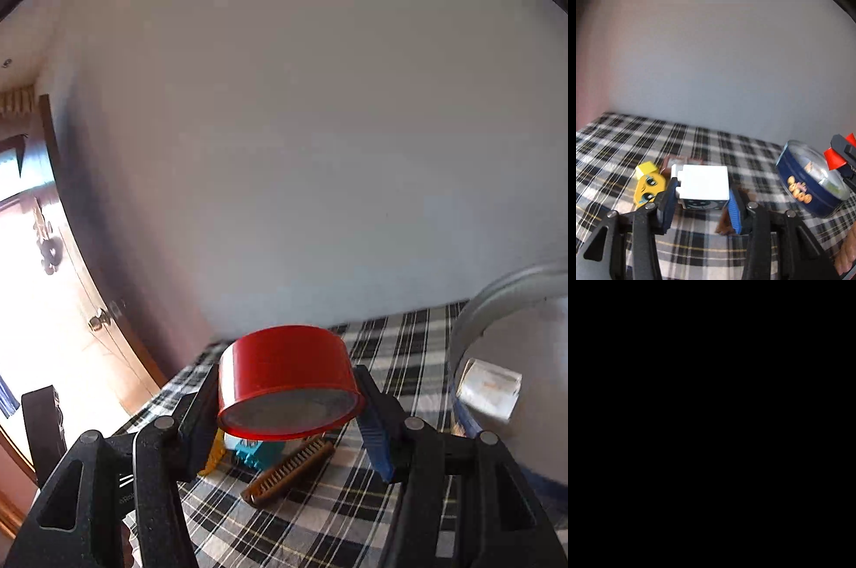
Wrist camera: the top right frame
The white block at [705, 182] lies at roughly 4 in from the camera.
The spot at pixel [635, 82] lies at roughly 14 in from the camera.
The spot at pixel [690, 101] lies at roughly 16 in from the camera.
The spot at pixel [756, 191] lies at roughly 9 in from the camera.
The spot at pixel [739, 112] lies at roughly 17 in from the camera.
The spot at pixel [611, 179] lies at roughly 6 in from the camera.
